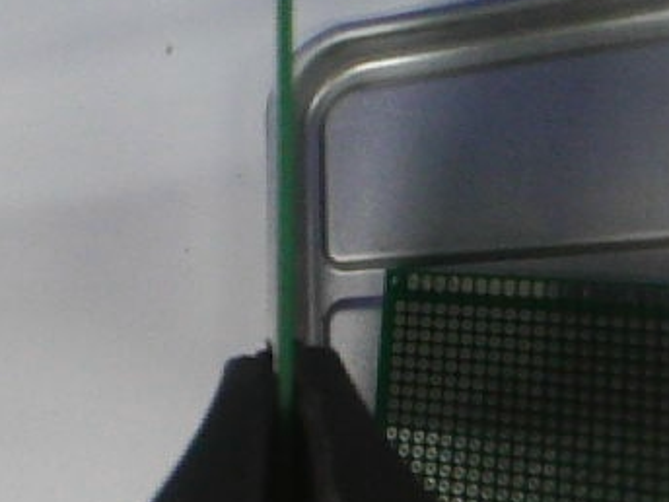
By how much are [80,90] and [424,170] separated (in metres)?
0.09

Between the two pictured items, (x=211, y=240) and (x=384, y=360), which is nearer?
(x=384, y=360)

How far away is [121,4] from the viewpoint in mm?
228

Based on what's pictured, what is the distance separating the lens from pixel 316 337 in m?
0.19

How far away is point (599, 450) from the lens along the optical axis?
0.17 metres

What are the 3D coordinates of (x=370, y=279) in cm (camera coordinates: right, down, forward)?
(0.7, 0.5, 19.1)

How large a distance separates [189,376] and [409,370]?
0.162 ft

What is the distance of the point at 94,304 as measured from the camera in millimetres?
217

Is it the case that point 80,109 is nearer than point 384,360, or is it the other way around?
point 384,360

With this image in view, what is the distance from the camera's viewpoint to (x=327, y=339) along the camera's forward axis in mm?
193

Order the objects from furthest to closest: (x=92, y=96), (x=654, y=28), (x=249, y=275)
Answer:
(x=92, y=96) → (x=249, y=275) → (x=654, y=28)

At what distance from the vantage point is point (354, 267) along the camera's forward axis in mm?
193

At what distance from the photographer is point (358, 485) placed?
0.280ft

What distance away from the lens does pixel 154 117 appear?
21.9 centimetres

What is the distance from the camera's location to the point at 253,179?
0.679 feet

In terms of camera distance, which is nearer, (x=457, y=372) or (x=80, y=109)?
(x=457, y=372)

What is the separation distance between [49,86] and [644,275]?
145 mm

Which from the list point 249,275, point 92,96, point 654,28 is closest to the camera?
point 654,28

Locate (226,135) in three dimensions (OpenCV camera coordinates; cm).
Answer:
(-2.4, -2.6, 21.1)

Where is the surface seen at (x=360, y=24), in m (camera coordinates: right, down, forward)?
(0.005, -0.046, 0.192)

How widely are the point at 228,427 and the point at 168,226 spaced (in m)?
0.12
